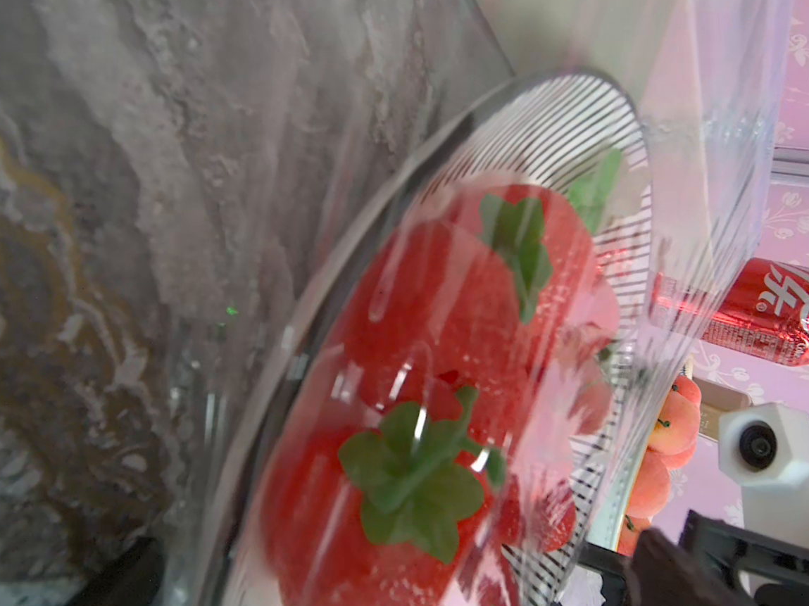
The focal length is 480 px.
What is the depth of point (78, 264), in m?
0.074
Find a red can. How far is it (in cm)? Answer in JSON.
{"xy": [774, 319], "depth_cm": 31.9}
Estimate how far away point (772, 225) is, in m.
0.728
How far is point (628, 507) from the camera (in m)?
0.356
